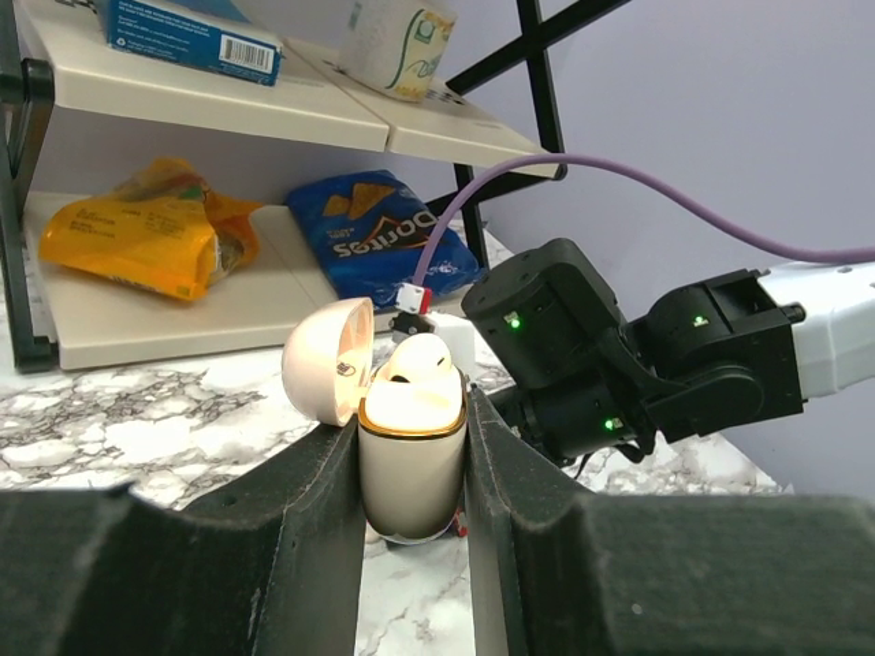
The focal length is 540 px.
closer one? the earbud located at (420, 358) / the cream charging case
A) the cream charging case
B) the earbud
A
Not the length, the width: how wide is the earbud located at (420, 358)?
16 mm
